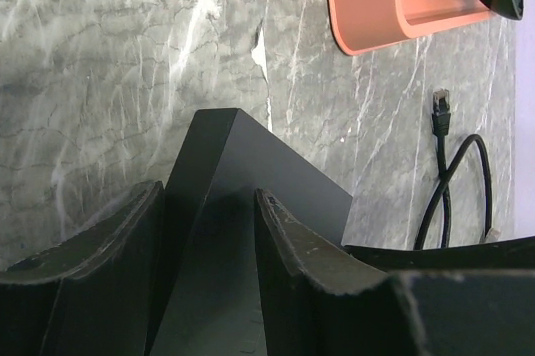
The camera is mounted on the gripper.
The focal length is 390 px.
<question>How far forward is the connector at (442, 95), measured from the fingertips along where the gripper points?
[A] 20.0 centimeters
[B] 29.7 centimeters</question>
<answer>[A] 20.0 centimeters</answer>
<question>The connector at (442, 95) is to the right of the end effector, true?
[A] Yes
[B] No</question>
<answer>[A] Yes</answer>
